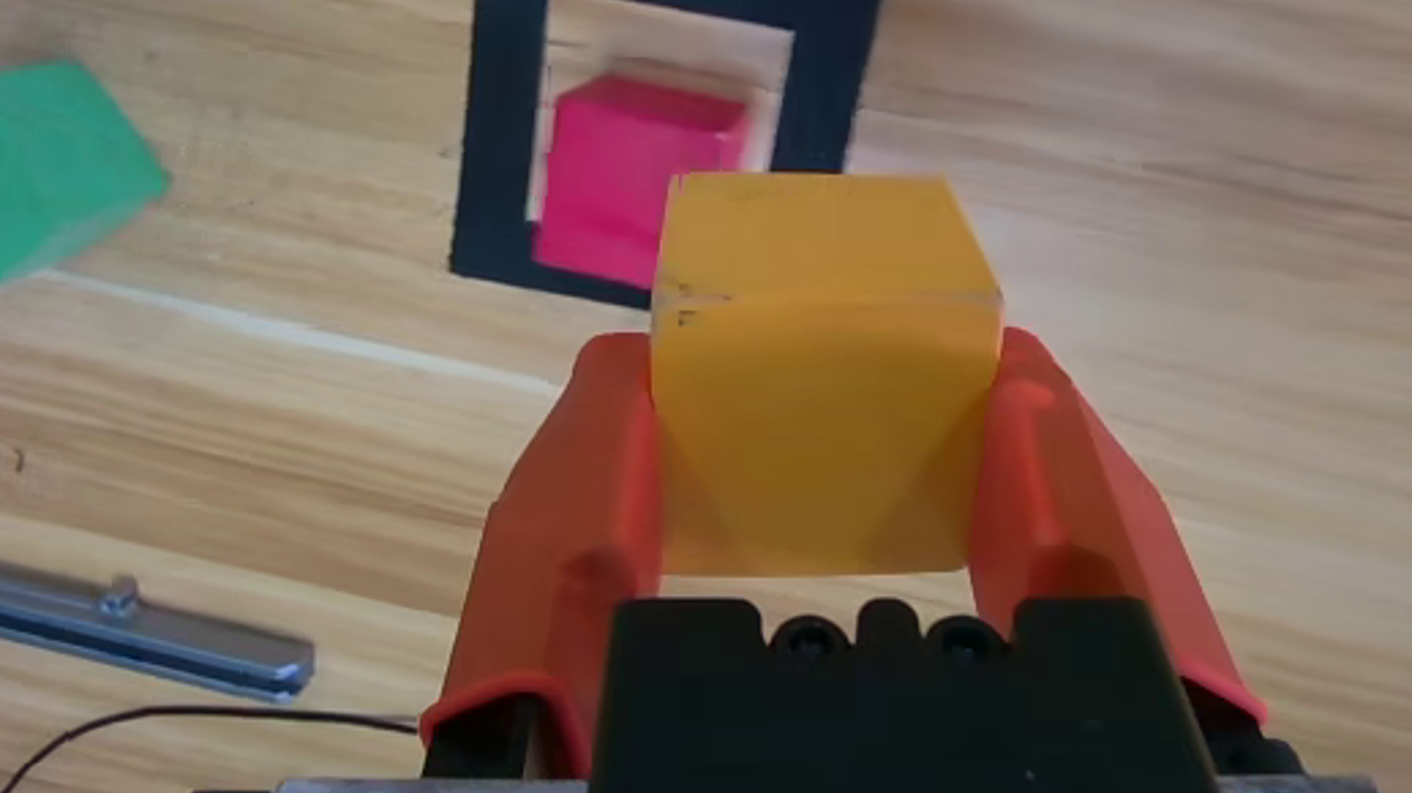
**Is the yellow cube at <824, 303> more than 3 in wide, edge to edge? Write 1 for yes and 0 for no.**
0

